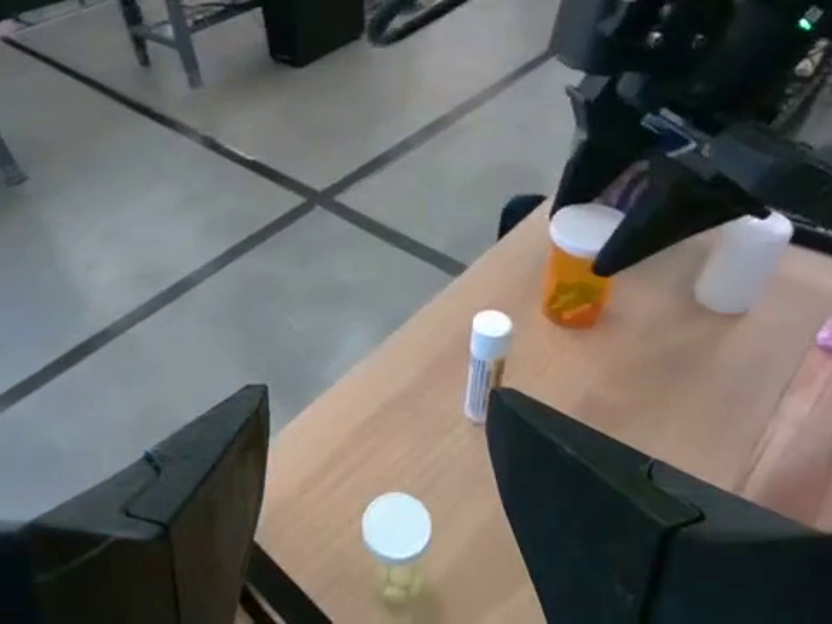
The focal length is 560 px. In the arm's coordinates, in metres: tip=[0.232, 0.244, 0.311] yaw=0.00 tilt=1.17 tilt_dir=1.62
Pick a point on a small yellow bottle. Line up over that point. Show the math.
Small yellow bottle: at (397, 545)
Spot straight below the gripper: below the image
Error right in the image ≈ -0.002 m
Error up in the image ≈ 0.028 m
Image right, in the arm's axes = (cos(yaw), sin(yaw)) = (cos(0.00), sin(0.00)) = (1.000, 0.000)
Image up, in the arm's axes = (-sin(yaw), cos(yaw)) = (0.000, 1.000)
Move = error right × image right + error up × image up = -0.002 × (1.000, 0.000) + 0.028 × (0.000, 1.000) = (-0.002, 0.028) m
Target = tip + move = (0.232, 0.244) + (-0.002, 0.028) = (0.230, 0.272) m
Distance to move = √((-0.002)² + 0.028²) = 0.028 m
Lined up before moving (within 0.02 m)? 0.028 ≥ 0.02, so no
